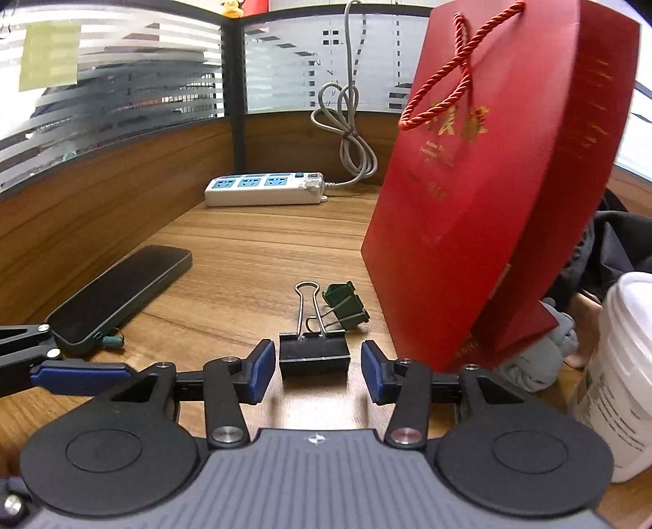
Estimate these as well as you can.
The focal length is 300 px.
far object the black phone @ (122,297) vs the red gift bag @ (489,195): black phone
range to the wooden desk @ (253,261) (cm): 32
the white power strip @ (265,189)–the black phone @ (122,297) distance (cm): 28
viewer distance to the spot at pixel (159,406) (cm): 6
